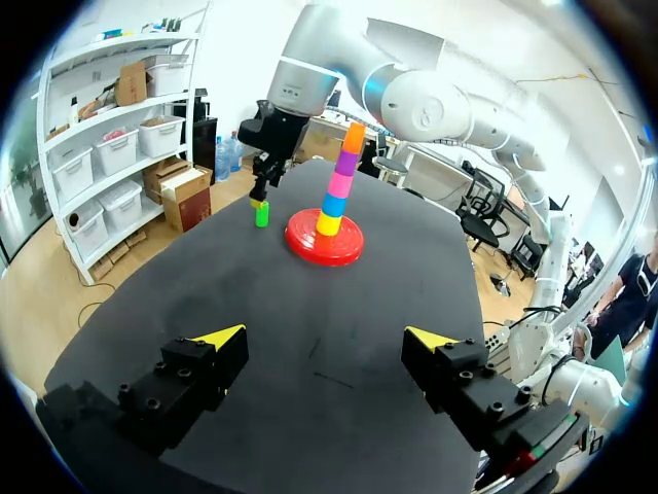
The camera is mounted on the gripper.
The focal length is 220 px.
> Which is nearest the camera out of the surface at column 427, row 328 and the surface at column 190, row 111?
surface at column 427, row 328
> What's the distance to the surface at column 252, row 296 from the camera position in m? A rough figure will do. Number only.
0.3
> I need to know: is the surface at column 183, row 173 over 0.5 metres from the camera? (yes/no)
yes
